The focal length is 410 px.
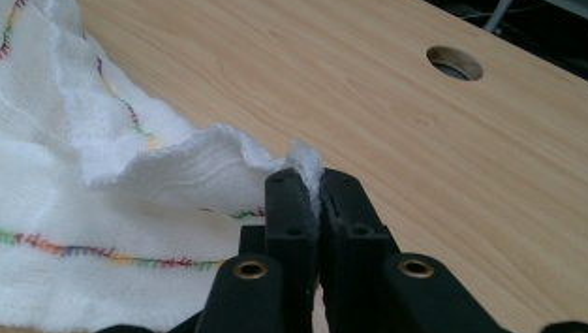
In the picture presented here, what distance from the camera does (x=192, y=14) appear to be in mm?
323

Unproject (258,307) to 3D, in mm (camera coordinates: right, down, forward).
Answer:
(-5, 21, 59)

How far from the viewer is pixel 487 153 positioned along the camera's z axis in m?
0.279

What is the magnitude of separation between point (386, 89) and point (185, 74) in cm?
14.5

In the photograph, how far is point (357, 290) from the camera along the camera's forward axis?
7.6cm

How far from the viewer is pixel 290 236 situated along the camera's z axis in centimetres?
7.5

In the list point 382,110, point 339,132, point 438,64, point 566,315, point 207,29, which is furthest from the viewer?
point 438,64

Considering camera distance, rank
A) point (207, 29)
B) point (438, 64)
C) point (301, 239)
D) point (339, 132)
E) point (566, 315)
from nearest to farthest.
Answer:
1. point (301, 239)
2. point (566, 315)
3. point (339, 132)
4. point (207, 29)
5. point (438, 64)

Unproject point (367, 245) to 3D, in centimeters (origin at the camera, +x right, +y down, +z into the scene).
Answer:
(1.3, 1.4, 7.5)

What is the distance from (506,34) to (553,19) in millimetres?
185

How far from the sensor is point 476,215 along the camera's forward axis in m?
0.239

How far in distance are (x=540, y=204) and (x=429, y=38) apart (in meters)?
0.183

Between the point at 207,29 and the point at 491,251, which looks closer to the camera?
the point at 491,251

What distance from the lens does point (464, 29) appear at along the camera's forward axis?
399mm

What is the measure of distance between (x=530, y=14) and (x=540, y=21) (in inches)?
2.09

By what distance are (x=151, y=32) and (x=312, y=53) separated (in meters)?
0.121

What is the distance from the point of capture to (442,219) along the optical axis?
0.761ft

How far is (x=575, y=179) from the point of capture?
0.280m

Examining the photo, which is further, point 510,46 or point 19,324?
point 510,46

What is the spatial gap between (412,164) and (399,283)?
0.656 feet

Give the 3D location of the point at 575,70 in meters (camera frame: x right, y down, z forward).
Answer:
(1.219, -0.415, 1.821)

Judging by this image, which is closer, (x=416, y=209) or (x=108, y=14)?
(x=416, y=209)

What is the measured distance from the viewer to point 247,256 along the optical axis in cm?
7.2
